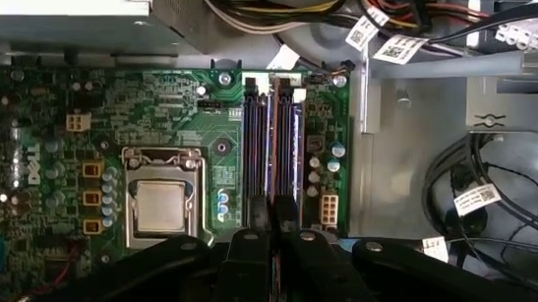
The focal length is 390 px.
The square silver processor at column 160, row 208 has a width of 31mm.
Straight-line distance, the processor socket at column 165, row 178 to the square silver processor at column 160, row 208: 19mm.
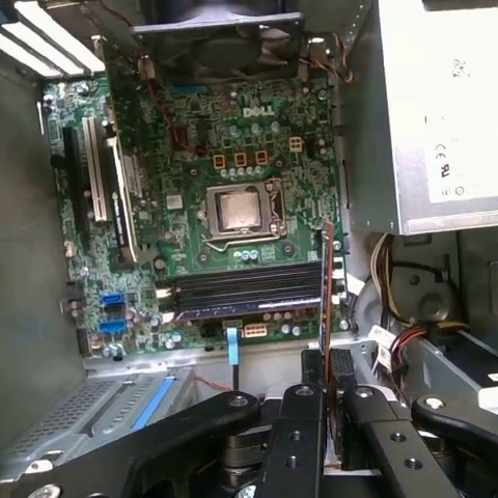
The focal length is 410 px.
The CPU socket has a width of 48mm.
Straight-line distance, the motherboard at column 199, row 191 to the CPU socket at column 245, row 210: 44mm.
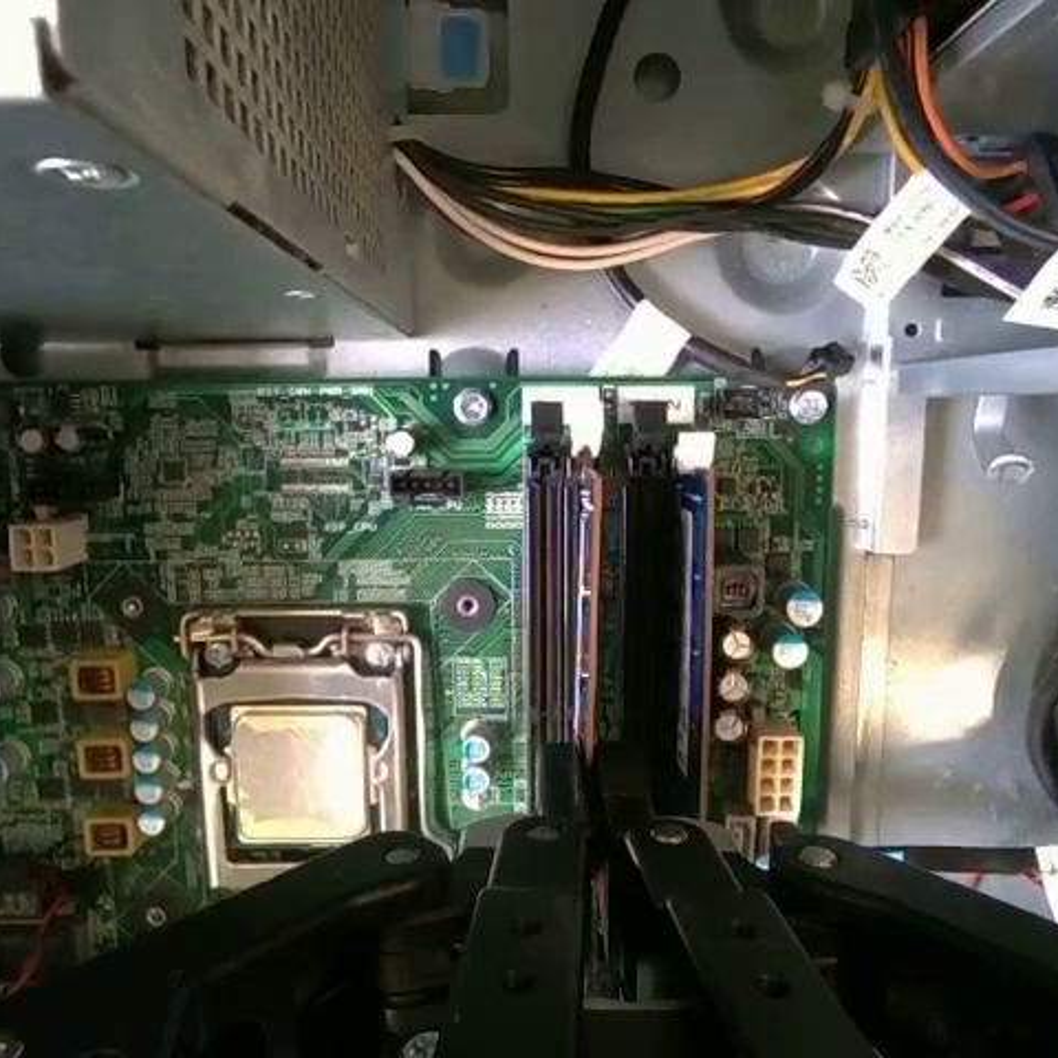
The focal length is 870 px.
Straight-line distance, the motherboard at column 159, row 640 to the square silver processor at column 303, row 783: 46mm.
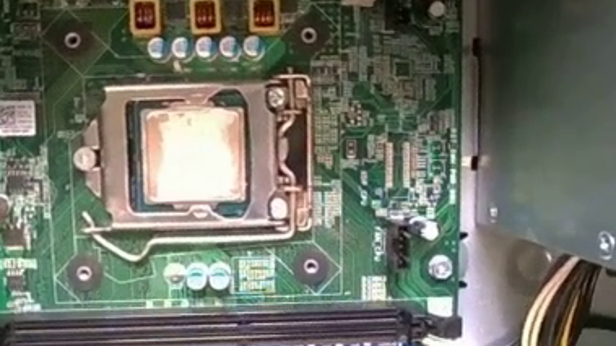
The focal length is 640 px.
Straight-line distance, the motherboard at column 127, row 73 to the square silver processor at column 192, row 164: 36mm.
